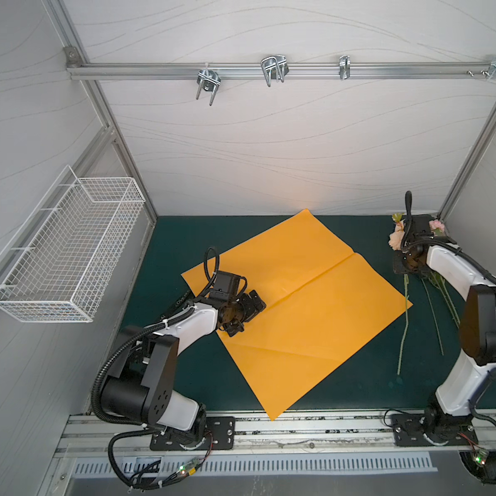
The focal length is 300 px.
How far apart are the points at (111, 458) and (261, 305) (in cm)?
47.3
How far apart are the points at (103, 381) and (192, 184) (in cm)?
82.2
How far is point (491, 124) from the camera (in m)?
0.957
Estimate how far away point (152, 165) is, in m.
1.074
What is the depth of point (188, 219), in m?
1.235
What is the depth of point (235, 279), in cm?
77.2
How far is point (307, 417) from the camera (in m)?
0.787
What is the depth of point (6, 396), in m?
0.605
